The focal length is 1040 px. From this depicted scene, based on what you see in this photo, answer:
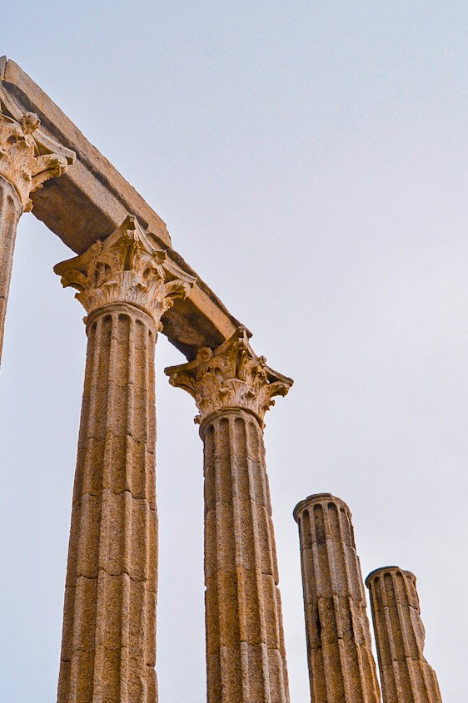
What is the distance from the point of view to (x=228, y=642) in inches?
573

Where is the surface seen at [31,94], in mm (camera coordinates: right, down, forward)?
(-2895, -3644, 15167)

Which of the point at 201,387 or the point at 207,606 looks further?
the point at 201,387

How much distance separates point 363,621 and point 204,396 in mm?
5388

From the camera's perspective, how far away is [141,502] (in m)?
13.5

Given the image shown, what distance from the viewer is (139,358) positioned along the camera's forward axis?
49.2ft

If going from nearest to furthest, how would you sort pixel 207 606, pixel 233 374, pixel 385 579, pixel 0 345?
pixel 0 345 → pixel 207 606 → pixel 233 374 → pixel 385 579

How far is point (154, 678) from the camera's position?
12.1m

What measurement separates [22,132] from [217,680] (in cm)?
797

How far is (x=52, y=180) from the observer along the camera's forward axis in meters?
15.7

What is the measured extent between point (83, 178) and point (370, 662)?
32.8ft

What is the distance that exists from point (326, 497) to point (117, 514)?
352 inches

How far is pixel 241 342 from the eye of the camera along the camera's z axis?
18.3 m

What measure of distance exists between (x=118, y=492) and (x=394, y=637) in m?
11.1

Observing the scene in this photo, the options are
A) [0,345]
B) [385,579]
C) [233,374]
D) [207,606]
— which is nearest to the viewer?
[0,345]

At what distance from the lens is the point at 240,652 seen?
1440 centimetres

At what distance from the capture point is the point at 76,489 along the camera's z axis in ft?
45.2

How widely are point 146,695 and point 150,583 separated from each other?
1557 millimetres

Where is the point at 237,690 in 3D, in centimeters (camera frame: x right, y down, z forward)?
(6, 467, 1404)

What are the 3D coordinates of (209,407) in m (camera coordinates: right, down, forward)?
(-0.42, 0.96, 17.89)

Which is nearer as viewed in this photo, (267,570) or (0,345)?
(0,345)

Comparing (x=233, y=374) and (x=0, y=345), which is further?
(x=233, y=374)

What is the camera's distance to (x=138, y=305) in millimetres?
15703
